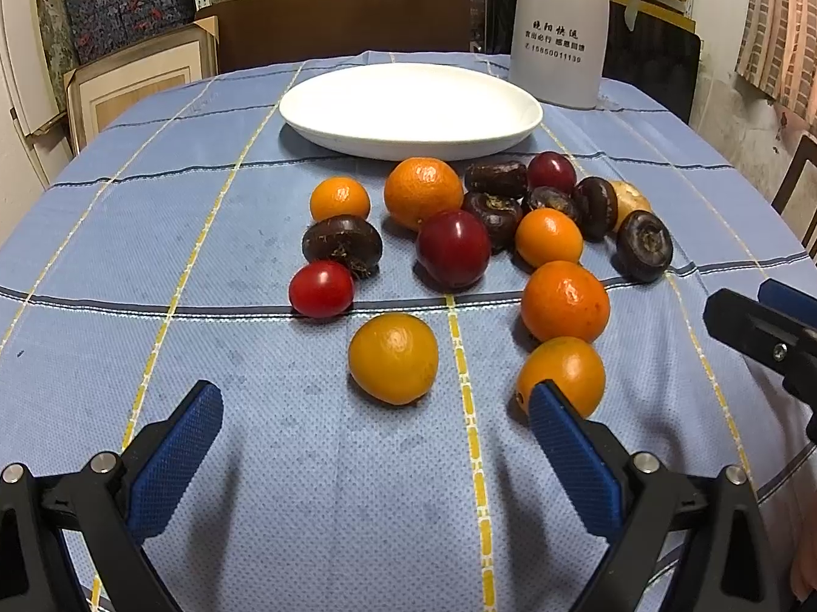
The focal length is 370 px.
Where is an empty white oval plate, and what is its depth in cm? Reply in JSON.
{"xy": [411, 109], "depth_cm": 37.5}
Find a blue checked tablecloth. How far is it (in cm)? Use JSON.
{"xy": [320, 488], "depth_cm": 12.8}
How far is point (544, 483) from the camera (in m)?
0.12
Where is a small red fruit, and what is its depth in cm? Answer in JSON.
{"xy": [321, 289], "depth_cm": 17.4}
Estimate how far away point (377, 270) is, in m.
0.21
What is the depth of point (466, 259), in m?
0.18
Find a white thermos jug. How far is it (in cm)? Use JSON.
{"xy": [559, 12], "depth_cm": 33.9}
